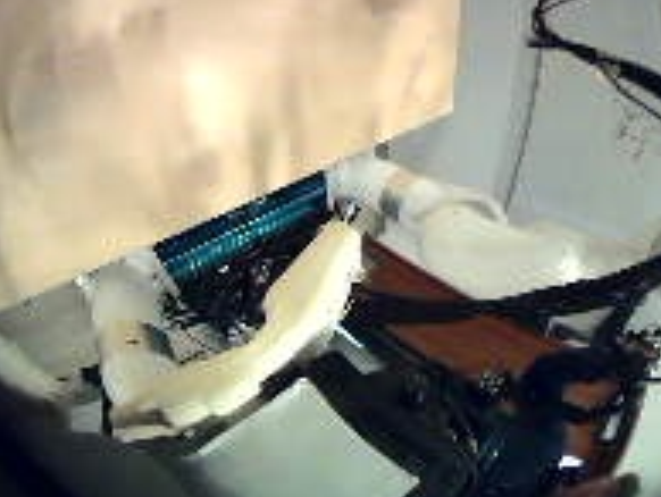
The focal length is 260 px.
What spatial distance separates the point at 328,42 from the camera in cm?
28.6

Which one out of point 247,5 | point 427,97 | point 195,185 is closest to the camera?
point 247,5

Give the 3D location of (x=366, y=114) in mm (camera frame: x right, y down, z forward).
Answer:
(60, -234, 413)

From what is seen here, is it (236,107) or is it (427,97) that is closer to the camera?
(236,107)

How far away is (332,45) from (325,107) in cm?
9.6

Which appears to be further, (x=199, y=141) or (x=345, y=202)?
(x=345, y=202)

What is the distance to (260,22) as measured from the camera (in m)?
0.222

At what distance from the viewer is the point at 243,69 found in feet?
0.825

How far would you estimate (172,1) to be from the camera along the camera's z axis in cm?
15.9

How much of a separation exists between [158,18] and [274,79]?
0.528ft

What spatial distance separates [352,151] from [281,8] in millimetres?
274

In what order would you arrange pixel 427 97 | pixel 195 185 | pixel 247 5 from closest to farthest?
pixel 247 5, pixel 195 185, pixel 427 97

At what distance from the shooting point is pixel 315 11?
0.802 feet

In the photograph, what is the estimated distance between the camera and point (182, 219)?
12.78 inches

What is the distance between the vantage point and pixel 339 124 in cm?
39.0

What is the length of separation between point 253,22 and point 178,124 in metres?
0.149

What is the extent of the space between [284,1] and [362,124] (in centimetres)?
25.2

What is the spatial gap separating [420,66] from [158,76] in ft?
1.628

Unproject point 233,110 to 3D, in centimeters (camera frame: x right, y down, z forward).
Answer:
(-12.5, -15.5, 27.8)

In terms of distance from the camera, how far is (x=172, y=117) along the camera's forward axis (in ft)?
0.794

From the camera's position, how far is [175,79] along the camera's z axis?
0.217 meters

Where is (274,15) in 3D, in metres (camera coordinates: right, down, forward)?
(-0.083, -0.266, 0.223)
